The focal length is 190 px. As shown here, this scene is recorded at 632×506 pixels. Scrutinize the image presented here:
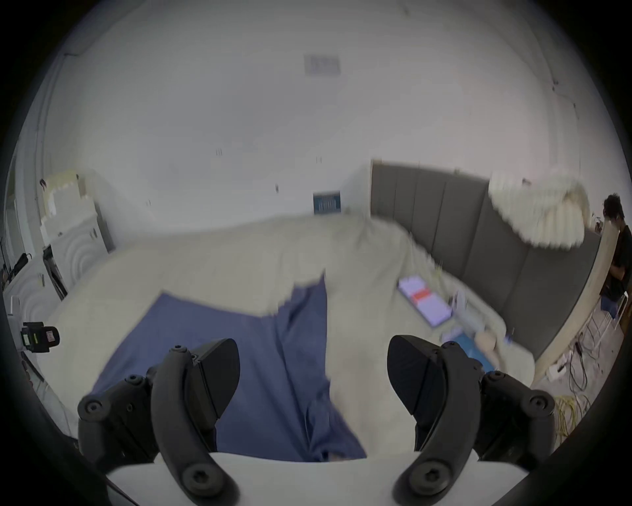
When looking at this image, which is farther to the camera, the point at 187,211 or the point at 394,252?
the point at 187,211

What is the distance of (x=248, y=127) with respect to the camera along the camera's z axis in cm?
90.3

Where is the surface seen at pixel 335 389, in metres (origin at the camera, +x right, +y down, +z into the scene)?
(0.034, 0.237, 0.271)

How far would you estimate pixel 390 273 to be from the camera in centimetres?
52.2

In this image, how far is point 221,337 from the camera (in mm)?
366

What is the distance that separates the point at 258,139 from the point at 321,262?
85.9cm

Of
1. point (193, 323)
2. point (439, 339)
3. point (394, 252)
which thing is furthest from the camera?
point (394, 252)

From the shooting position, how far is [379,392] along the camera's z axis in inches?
10.03

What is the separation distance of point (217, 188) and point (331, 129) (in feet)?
2.64

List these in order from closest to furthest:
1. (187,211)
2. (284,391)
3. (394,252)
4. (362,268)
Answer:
1. (284,391)
2. (362,268)
3. (394,252)
4. (187,211)

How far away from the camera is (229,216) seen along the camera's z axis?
3.708 ft

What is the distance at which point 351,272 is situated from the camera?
1.816 feet

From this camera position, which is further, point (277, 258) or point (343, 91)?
point (343, 91)

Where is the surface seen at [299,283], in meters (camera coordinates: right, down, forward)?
(-0.049, 0.087, 0.529)

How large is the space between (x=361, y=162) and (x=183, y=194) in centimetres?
120.2

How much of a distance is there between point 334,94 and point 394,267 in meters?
1.07

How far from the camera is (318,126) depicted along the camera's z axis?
96.3cm

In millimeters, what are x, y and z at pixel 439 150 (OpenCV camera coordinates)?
(961, -802, 1102)

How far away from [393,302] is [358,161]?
3.213ft

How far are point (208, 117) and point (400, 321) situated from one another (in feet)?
4.50

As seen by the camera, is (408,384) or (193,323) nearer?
(408,384)

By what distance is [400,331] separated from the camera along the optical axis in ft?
1.18

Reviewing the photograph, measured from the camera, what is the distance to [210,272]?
1.956ft
